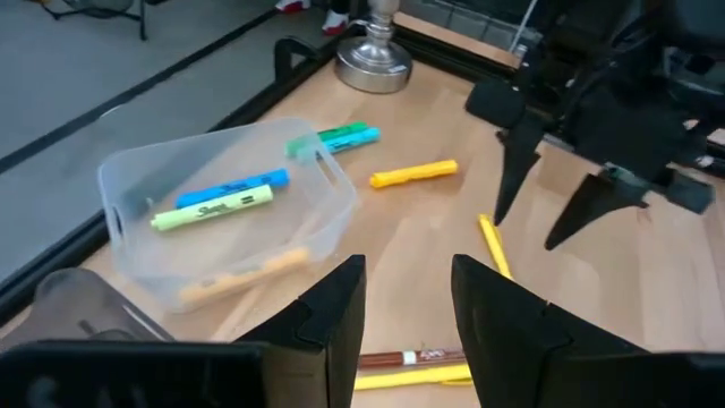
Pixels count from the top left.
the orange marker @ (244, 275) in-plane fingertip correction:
left: 122 mm, down: 118 mm
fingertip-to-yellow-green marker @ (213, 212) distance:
320 mm
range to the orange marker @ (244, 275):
336 mm
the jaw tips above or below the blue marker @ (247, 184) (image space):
below
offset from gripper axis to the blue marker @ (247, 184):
left: 142 mm, down: 59 mm
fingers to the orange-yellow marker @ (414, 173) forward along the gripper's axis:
357 mm
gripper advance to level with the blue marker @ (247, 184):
293 mm
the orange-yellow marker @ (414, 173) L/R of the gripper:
right
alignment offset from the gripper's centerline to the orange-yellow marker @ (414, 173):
right: 50 mm, down: 64 mm
